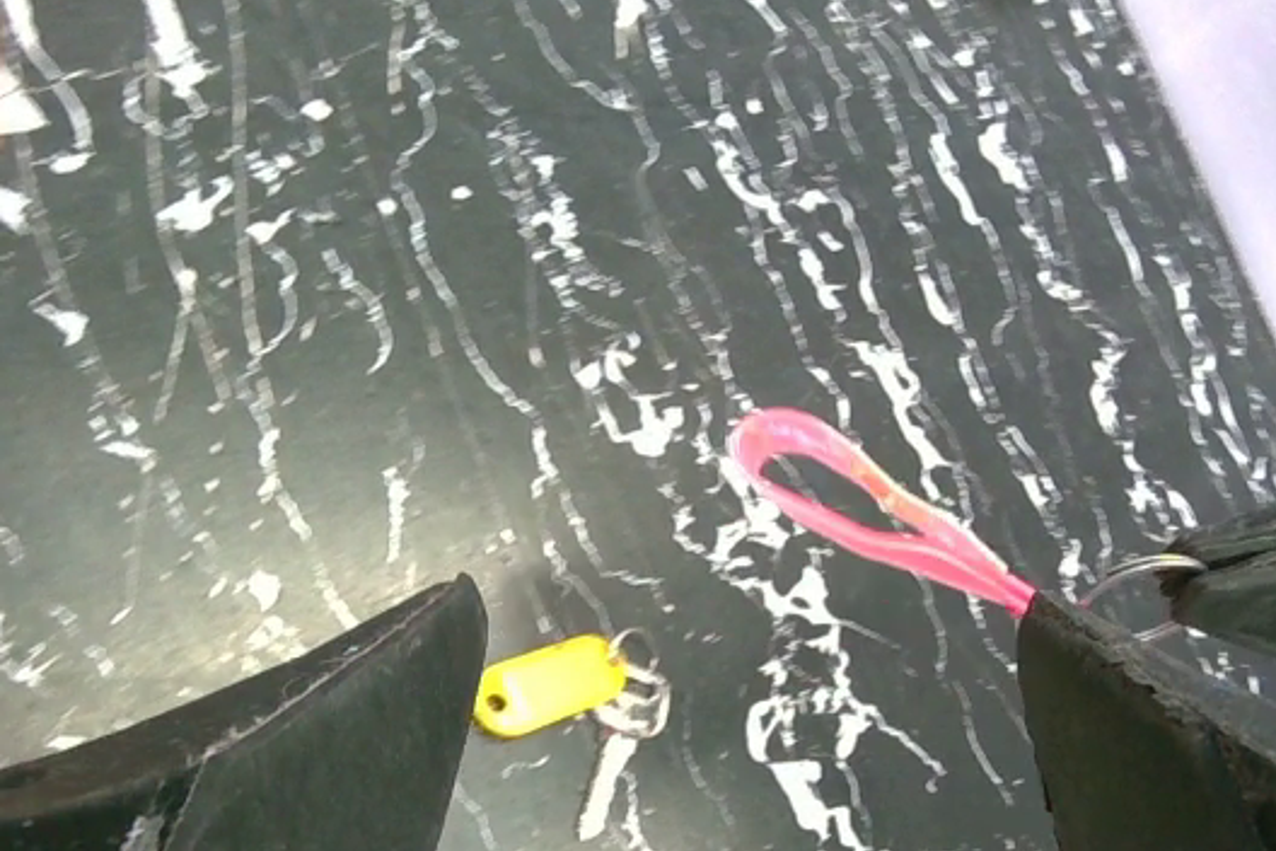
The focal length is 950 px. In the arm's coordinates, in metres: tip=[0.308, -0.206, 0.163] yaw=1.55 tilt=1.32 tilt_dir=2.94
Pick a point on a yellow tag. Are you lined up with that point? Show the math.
Yellow tag: at (557, 682)
Spot straight below the gripper: (434, 724)
Offset right in the image ≈ 0.032 m
Offset up in the image ≈ 0.014 m
Image right, in the arm's axes = (cos(yaw), sin(yaw)) = (cos(1.55), sin(1.55)) = (0.021, 1.000)
Image up, in the arm's axes = (-sin(yaw), cos(yaw)) = (-1.000, 0.021)
Move = offset right × image right + offset up × image up = 0.032 × (0.021, 1.000) + 0.014 × (-1.000, 0.021) = (-0.013, 0.032) m
Goal = tip + move = (0.308, -0.206) + (-0.013, 0.032) = (0.295, -0.174) m
Length of the move = √((-0.013)² + 0.032²) = 0.035 m
Lined up (within 0.02 m)? 0.035 ≥ 0.02, so no
